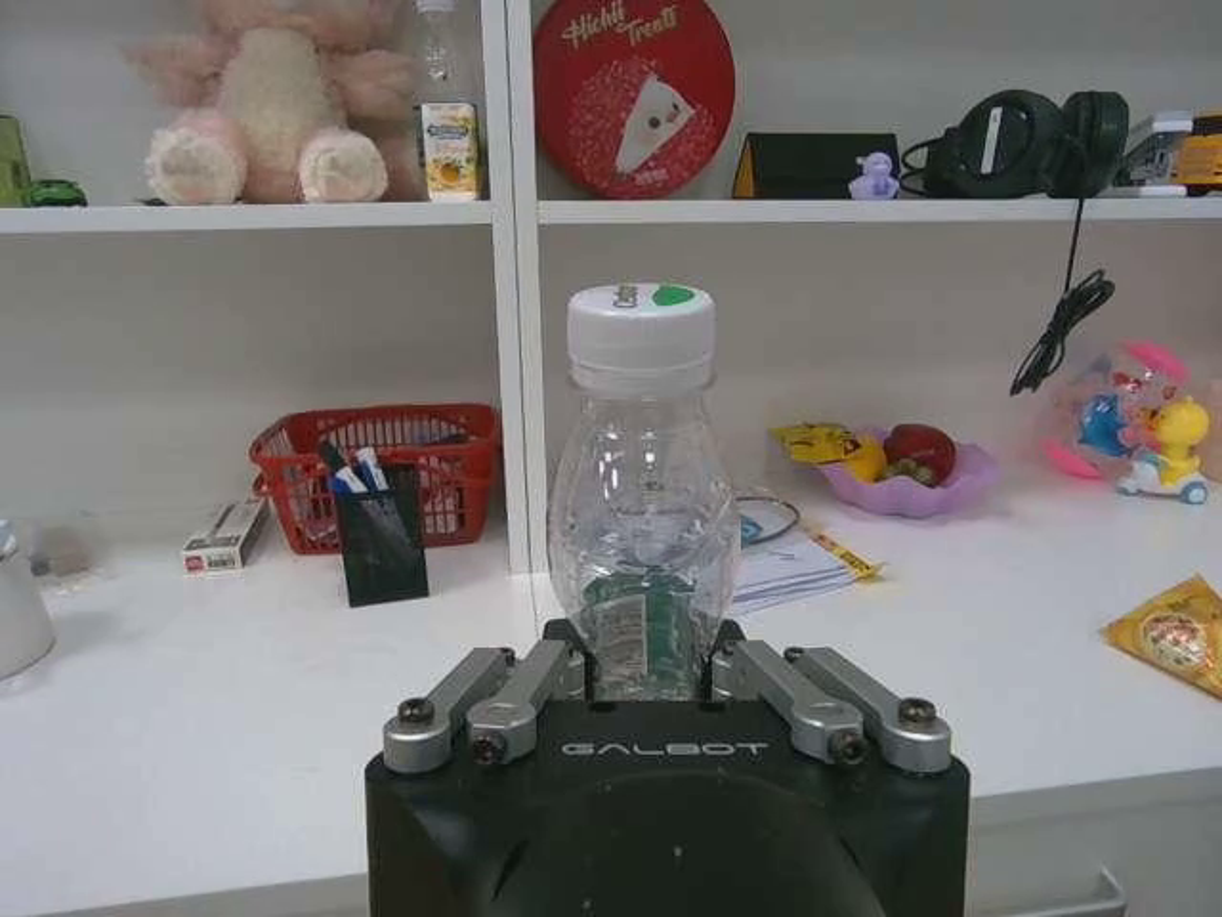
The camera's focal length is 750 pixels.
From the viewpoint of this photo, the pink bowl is 0.843 m away.
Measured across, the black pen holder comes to 0.070 m.
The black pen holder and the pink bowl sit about 0.562 m from each other.
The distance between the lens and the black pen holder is 0.663 m.
